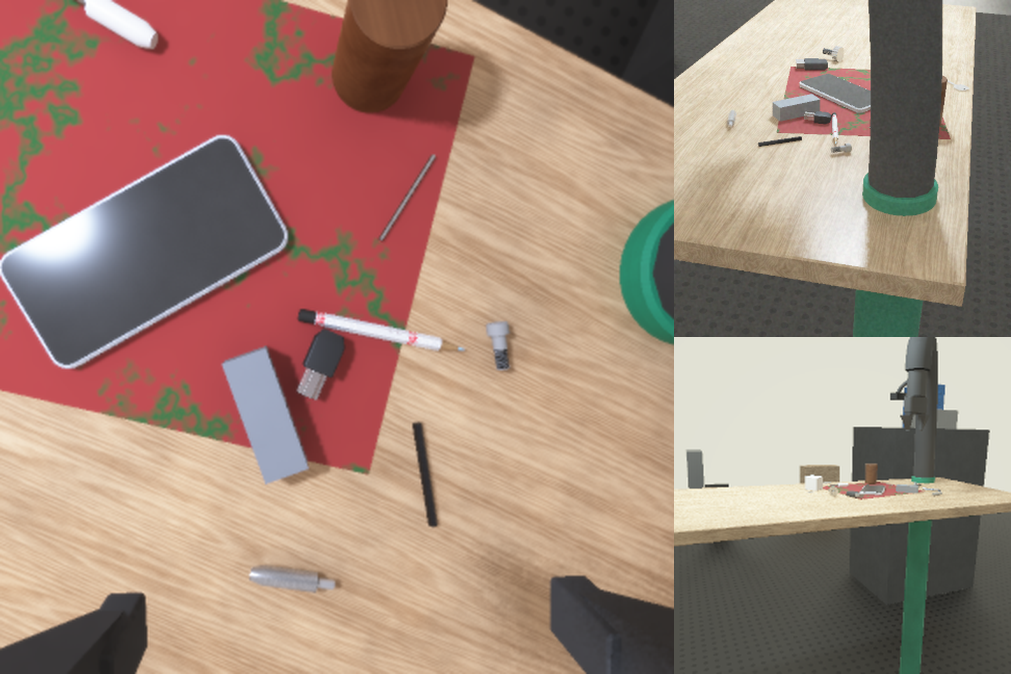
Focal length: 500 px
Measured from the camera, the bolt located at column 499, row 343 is 0.295 m away.
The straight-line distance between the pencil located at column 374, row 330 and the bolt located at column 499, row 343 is 0.072 m.
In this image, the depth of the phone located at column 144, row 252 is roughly 0.270 m.
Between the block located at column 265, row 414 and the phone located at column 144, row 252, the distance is 0.112 m.
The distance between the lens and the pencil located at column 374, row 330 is 0.288 m.
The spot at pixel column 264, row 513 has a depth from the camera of 0.293 m.
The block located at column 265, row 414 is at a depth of 0.268 m.
